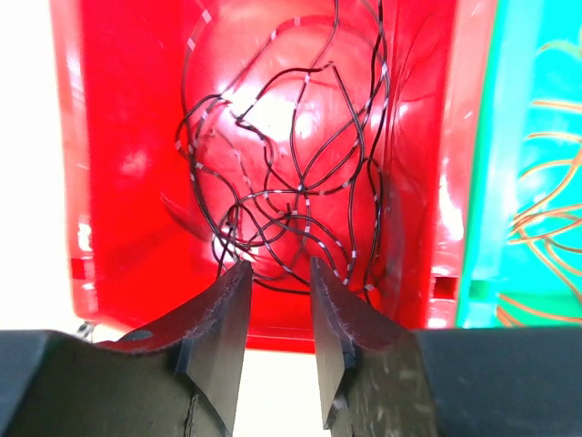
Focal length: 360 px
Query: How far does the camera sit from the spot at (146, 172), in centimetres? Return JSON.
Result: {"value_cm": 14.5}
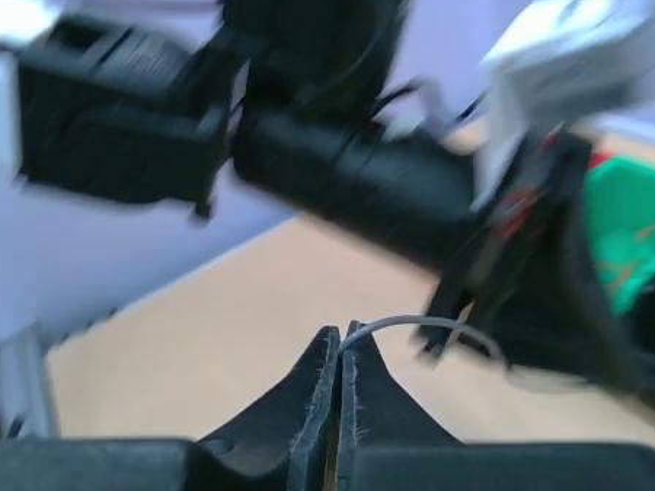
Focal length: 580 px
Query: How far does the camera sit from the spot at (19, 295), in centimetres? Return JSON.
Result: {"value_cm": 68.1}
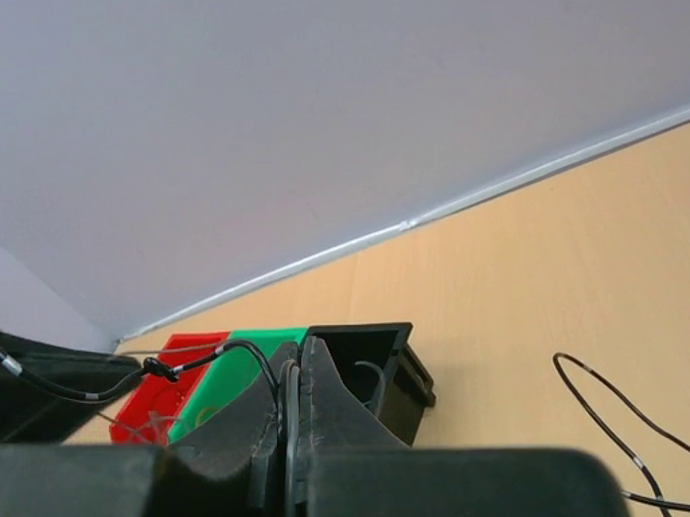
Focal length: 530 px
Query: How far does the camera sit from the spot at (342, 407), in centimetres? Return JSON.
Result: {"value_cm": 9.4}
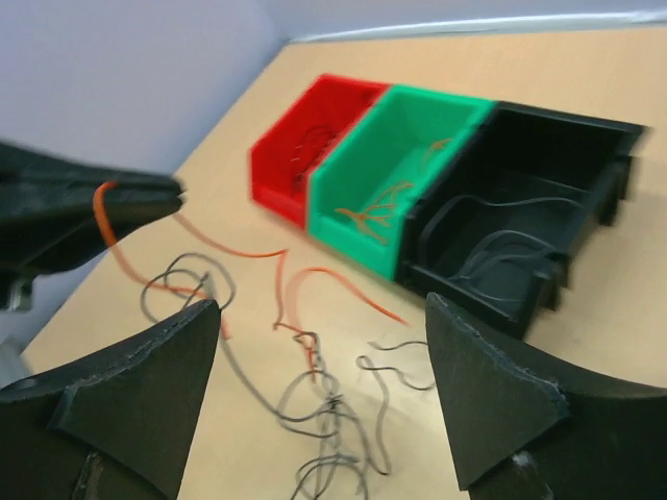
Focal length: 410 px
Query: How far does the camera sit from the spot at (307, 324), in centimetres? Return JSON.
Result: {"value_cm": 41.6}
